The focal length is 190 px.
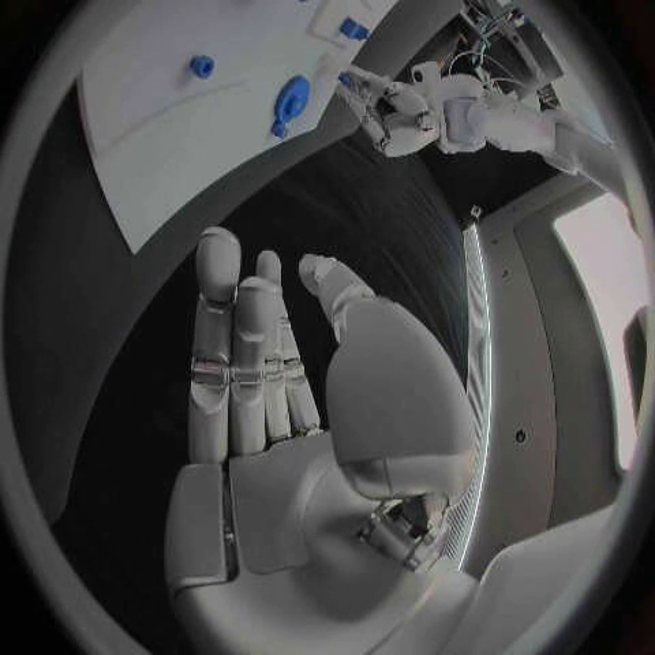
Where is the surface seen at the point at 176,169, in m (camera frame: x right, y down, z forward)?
(-0.140, -0.121, 0.118)

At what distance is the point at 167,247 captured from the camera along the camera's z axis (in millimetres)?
189

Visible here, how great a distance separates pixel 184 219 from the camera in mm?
197

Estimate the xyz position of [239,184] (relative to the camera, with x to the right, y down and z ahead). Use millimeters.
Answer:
(-146, -200, 268)

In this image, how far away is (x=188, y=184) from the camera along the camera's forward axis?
14.8cm

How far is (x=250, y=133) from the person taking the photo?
176mm

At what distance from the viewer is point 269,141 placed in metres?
0.225

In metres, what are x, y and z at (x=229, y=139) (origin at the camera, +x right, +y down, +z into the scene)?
(-0.108, -0.174, 0.155)

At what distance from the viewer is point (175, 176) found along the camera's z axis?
122 millimetres

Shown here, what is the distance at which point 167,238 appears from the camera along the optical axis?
18.2 cm

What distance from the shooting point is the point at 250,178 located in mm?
284

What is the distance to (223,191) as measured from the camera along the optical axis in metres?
0.241
